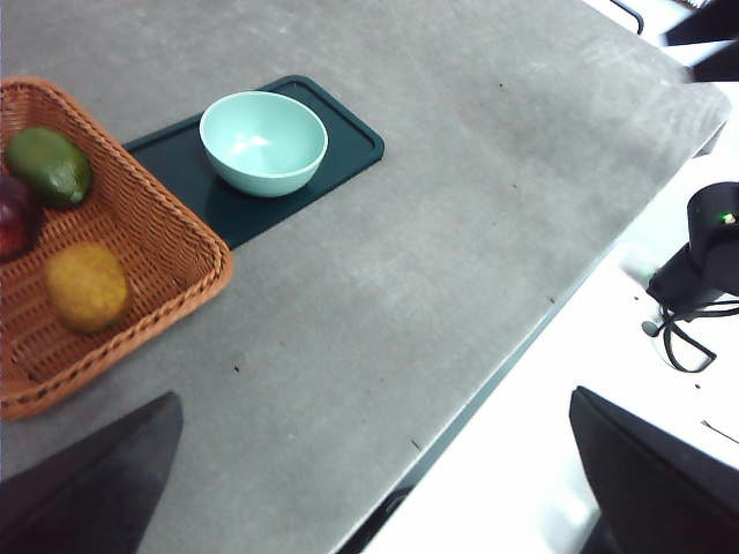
Query: Looking at the image, are the gripper's fingertips to the left or to the right of the golden oval fruit?
Result: right
Query: hand left of the green fruit seen at column 50, row 165? Yes or no?
Result: no
Query: To reach the golden oval fruit, which vertical direction in the picture must the green fruit seen at column 50, row 165 travel?
Result: down
Query: Hey, is the dark red fruit seen at column 14, row 218 off to the left of your fingertips? Yes or no?
Result: yes
